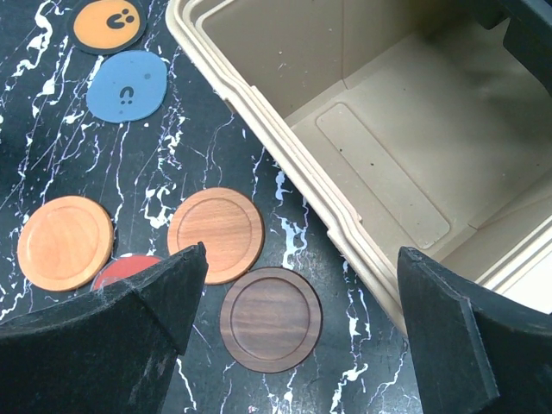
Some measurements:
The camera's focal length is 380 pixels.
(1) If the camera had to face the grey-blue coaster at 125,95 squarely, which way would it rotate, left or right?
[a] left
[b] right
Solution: [a] left
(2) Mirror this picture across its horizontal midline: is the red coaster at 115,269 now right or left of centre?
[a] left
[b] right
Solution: [a] left
